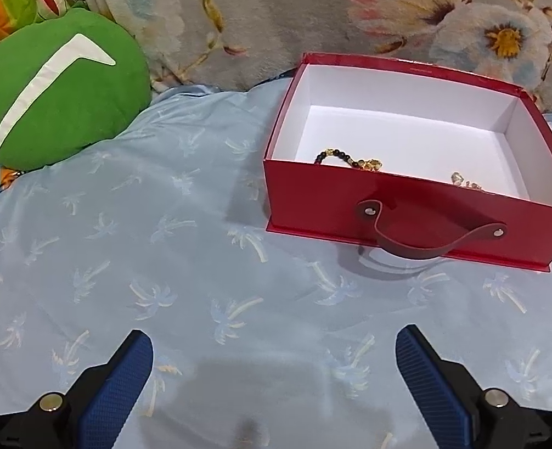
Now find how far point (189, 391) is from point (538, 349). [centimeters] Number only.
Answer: 30.9
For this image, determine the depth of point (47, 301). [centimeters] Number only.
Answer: 28.6
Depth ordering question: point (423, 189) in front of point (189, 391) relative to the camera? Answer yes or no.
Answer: no
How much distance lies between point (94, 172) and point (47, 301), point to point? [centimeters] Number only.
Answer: 23.2
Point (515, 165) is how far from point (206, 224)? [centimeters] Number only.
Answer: 42.6
